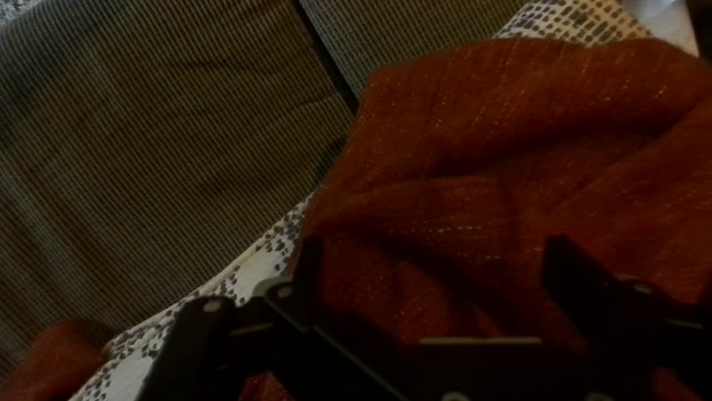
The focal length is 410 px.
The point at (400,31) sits 400 mm from the camera.
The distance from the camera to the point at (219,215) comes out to 432 mm.
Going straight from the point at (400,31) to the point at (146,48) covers 247 mm.
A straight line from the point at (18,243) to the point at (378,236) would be 391 mm long.
